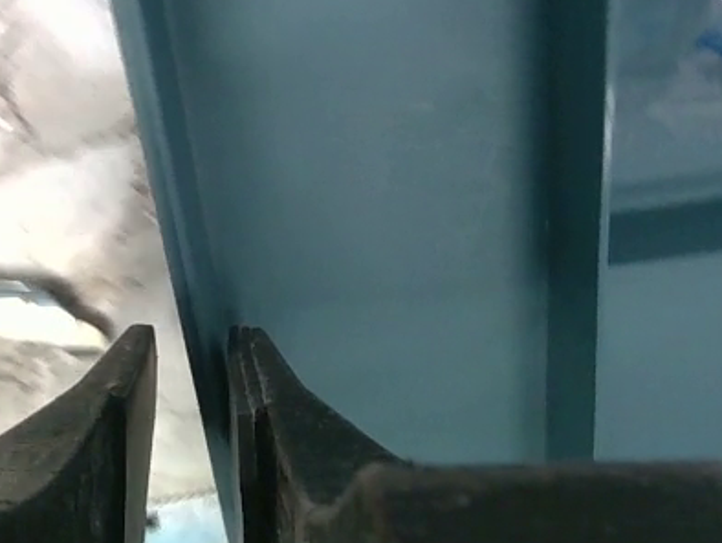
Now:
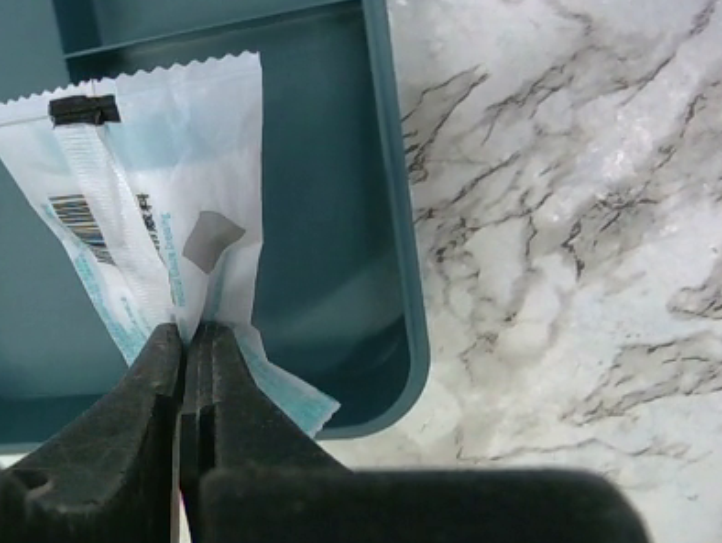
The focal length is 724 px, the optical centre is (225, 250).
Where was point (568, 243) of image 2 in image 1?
out of view
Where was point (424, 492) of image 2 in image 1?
on the gripper
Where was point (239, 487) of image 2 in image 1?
on the gripper
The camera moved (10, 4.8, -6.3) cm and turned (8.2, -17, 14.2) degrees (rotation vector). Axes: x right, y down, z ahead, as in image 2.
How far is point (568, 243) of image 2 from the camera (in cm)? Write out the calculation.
In image 1: out of view, so can't triangulate
Depth ≈ 18.8 cm
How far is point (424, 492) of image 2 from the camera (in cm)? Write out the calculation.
In image 1: it moves with the camera, so can't triangulate
Depth ≈ 3.4 cm
